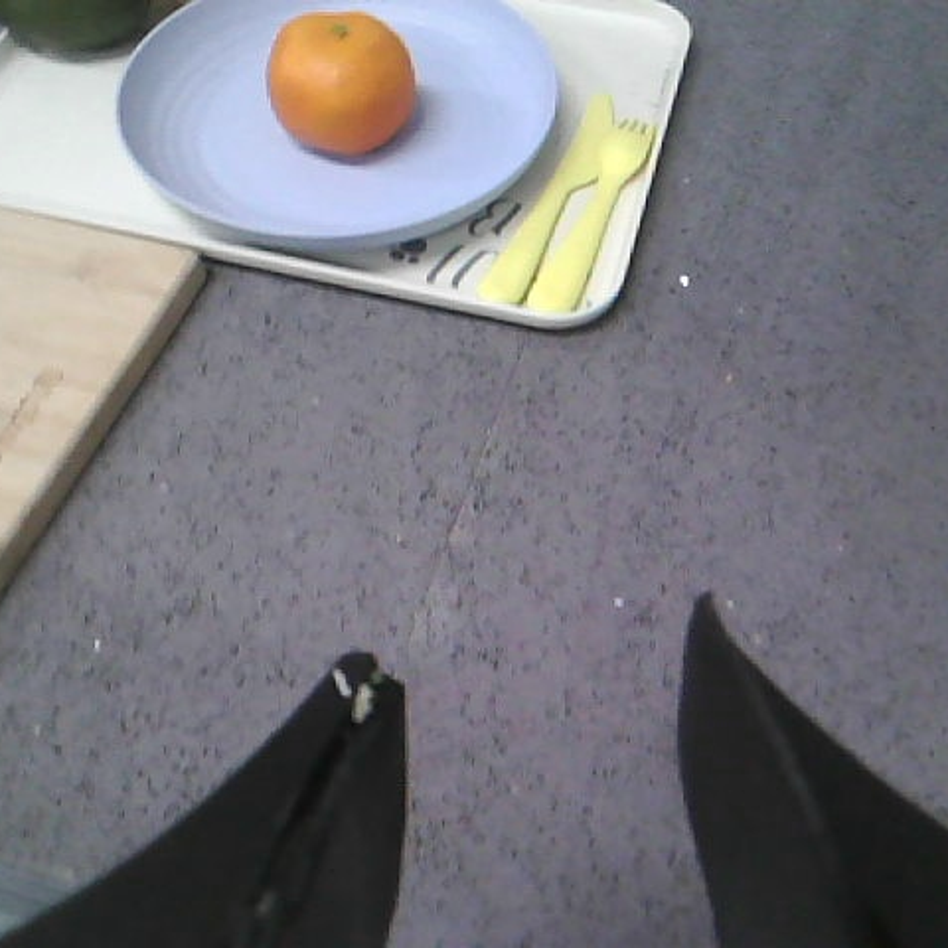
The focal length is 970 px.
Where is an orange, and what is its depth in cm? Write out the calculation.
Location: (342, 81)
Edges: (269, 84), (415, 84)
Size in the image = 415 − 269 = 146 px
Physical size ≈ 7.1 cm
Distance = focal length × physical size / size in the image = 970 × 7.1 / 146 = 47.2 cm
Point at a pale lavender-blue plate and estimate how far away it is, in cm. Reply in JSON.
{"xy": [455, 139], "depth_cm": 52.8}
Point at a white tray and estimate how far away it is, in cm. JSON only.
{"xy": [652, 119], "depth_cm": 53.8}
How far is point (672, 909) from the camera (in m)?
0.31
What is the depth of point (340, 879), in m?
0.09
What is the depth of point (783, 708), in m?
0.09
